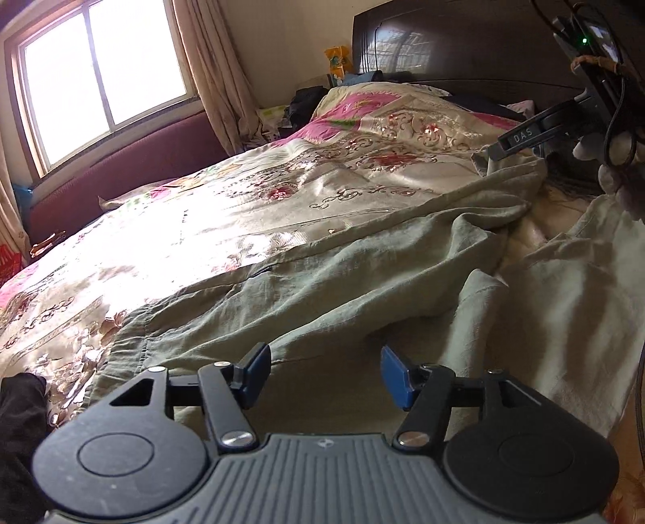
If you measured from the camera, would the spot at pixel (573, 345) or the spot at pixel (333, 37) be closer?

the spot at pixel (573, 345)

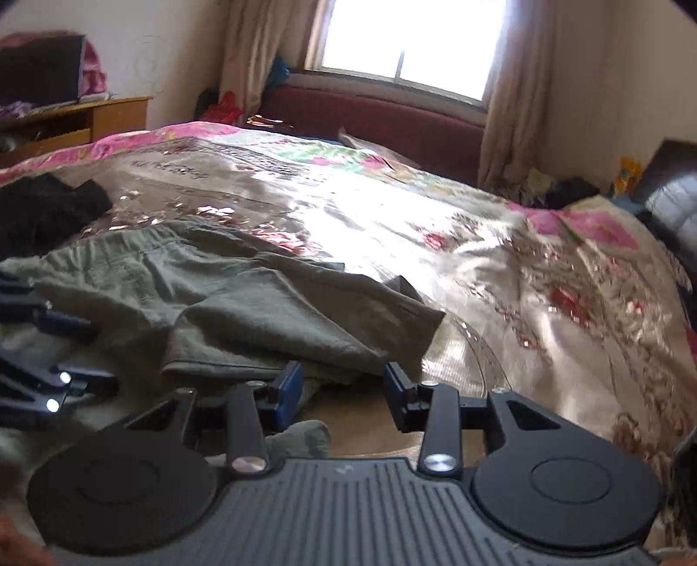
If you measured from the camera, would the spot at pixel (220, 117) or the spot at pixel (326, 252) be closer?

the spot at pixel (326, 252)

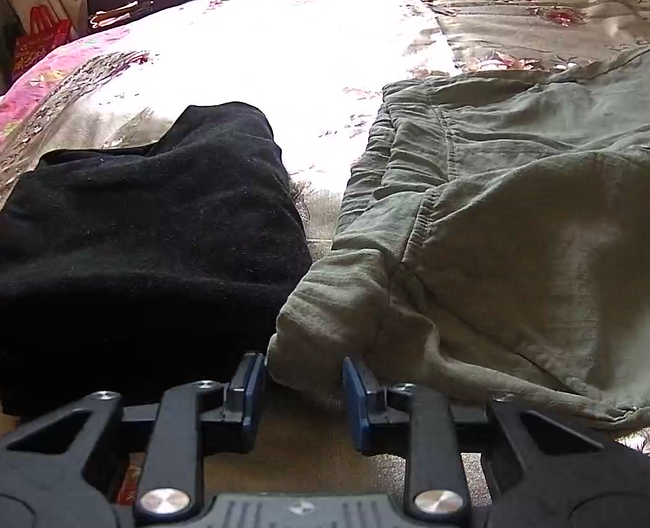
If you measured from the camera, would the spot at pixel (254, 17) or the spot at pixel (9, 176) be closer?

the spot at pixel (9, 176)

